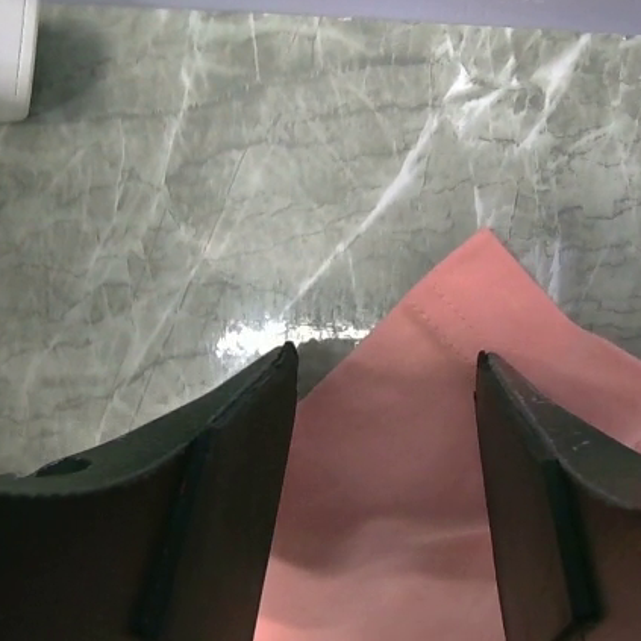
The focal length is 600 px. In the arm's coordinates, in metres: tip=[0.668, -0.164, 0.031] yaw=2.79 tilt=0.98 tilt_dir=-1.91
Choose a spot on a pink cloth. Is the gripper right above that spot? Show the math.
Pink cloth: at (382, 569)
Where the gripper would land: (386, 363)
Gap right in the picture: about -0.001 m
Gap up in the picture: about -0.053 m
Picture right, in the arm's axes = (cos(yaw), sin(yaw)) = (cos(2.79), sin(2.79)) = (-0.939, 0.344)
Picture up, in the arm's axes = (-sin(yaw), cos(yaw)) = (-0.344, -0.939)
Move = gap right * picture right + gap up * picture up = -0.001 * (-0.939, 0.344) + (-0.053) * (-0.344, -0.939) = (0.019, 0.049) m
Target = tip + move = (0.668, -0.164) + (0.019, 0.049) = (0.687, -0.115) m
Distance to move = sqrt(0.019^2 + 0.049^2) = 0.053 m
Lined up (within 0.02 m)? 0.053 >= 0.02, so no
